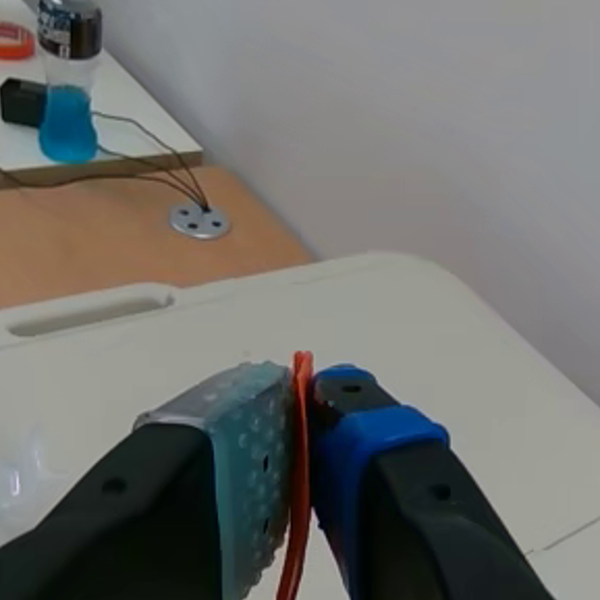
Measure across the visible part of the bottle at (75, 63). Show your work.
Real span ≈ 5.9 cm
Endpoints: (44, 63), (96, 63)
Apparent span = 96 - 44 = 52 px
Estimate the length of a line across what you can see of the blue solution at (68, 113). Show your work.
Real span ≈ 9.0 cm
Endpoints: (68, 86), (68, 162)
Apparent span = 162 - 86 = 76 px
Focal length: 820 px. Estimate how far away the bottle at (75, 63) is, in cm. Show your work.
Depth = focal length · real span / apparent span = 820 · 5.9 / 52 = 93.0 cm
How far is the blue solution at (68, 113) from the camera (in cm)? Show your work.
Depth = focal length · real span / apparent span = 820 · 9.0 / 76 = 97.1 cm
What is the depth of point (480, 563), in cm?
7.7
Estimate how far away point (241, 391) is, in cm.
11.3
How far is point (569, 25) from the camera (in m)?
0.640
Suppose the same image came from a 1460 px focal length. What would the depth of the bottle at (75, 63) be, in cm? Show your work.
Depth = focal length · real span / apparent span = 1460 · 5.9 / 52 = 165.7 cm
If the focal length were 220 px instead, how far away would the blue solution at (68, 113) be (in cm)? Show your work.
Depth = focal length · real span / apparent span = 220 · 9.0 / 76 = 26.1 cm
